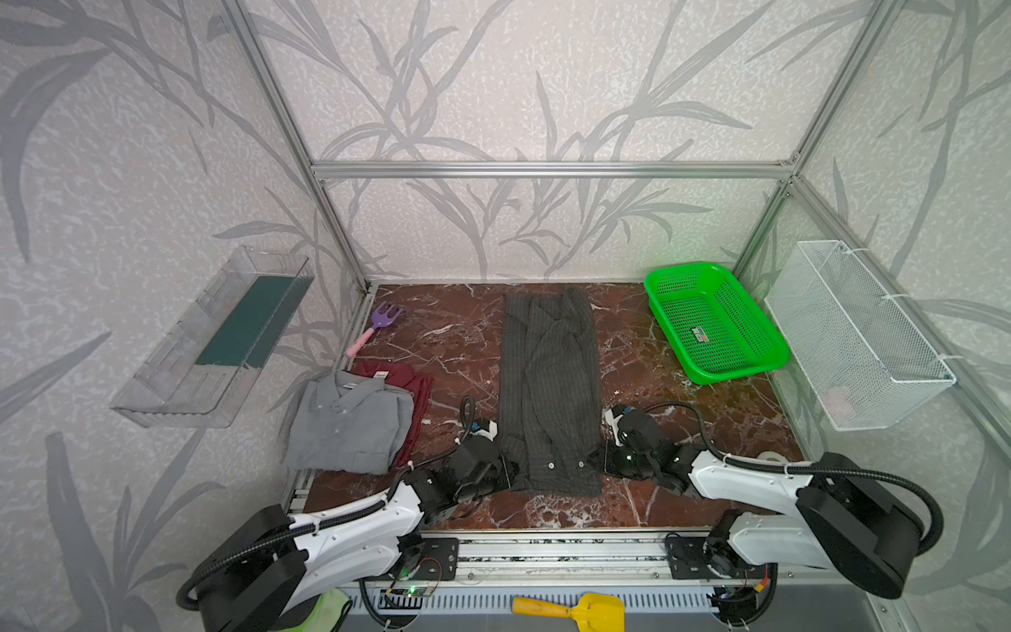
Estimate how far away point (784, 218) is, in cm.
104.9
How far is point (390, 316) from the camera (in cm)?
114.4
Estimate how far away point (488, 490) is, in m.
0.734
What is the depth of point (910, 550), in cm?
43.2
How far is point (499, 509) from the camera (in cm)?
82.1
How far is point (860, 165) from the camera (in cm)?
81.0
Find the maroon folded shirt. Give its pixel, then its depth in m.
(363, 367), 1.025 m
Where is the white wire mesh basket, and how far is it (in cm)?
(874, 366), 63.0 cm
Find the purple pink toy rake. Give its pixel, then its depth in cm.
(384, 318), 114.2 cm
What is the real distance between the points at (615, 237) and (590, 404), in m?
0.514
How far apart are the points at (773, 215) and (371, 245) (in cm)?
115.2
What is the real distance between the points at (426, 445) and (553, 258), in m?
0.665
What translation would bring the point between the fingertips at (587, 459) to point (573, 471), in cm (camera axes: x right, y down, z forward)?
-3.1, 2.4, -0.6
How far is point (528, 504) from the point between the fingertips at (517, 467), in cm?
7.8
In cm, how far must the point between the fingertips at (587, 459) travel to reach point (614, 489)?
8.2
